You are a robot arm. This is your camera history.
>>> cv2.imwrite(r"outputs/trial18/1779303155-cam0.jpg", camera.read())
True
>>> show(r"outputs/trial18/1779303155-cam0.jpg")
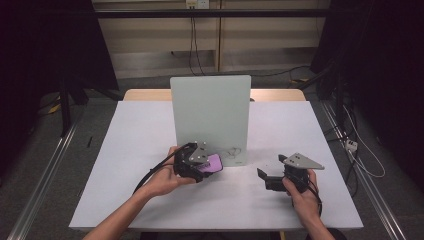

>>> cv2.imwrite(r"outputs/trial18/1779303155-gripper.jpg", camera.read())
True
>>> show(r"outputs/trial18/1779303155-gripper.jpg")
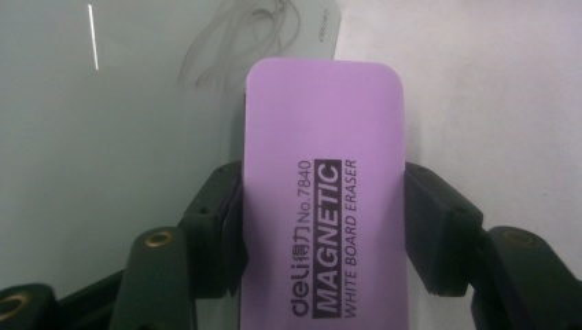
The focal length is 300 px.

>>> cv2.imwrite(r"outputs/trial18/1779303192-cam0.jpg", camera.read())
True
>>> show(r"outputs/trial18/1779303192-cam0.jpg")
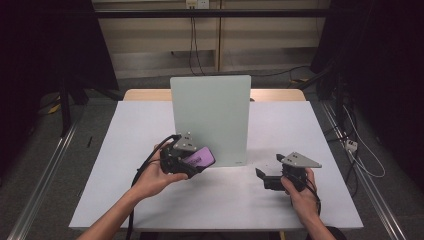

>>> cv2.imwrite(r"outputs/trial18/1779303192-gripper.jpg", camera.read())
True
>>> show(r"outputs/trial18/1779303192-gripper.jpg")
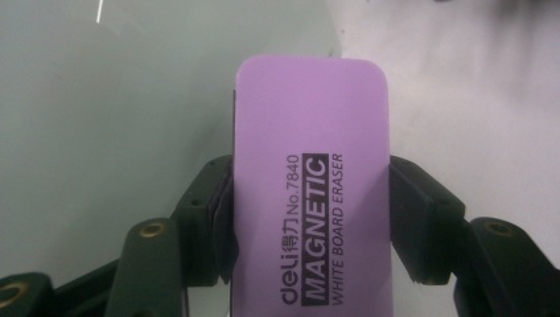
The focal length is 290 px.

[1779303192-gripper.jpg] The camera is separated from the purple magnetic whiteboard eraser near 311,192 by 7.8 centimeters.
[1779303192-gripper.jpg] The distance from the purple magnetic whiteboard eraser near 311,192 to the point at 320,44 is 15.6 centimeters.
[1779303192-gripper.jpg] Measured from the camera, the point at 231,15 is 13.3 centimeters away.
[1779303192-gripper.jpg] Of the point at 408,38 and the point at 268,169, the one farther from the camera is the point at 408,38.
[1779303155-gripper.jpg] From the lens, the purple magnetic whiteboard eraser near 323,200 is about 7.9 centimeters away.
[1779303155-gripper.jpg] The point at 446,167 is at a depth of 13.2 centimeters.
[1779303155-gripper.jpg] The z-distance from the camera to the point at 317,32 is 15.6 centimeters.
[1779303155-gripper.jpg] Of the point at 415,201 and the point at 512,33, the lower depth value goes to the point at 415,201.
